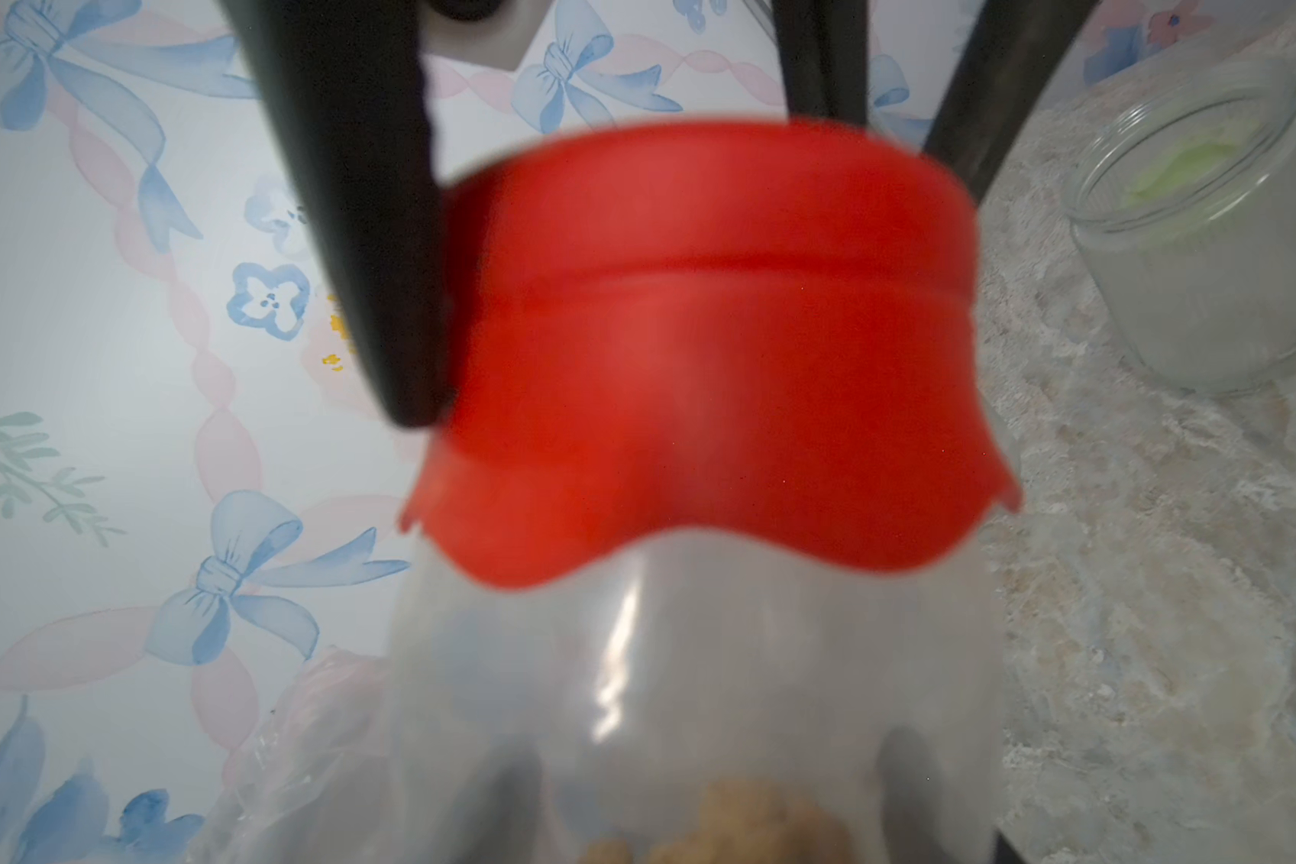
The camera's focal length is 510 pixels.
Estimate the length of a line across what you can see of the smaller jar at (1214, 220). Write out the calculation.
Actual span ≈ 13.3 cm
Endpoints: (1155, 98), (1284, 363)
Span in the image = √((1284 - 1155)² + (363 - 98)²) = 295 px
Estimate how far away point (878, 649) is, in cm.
6.0
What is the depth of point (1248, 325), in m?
0.235
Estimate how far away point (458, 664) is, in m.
0.054
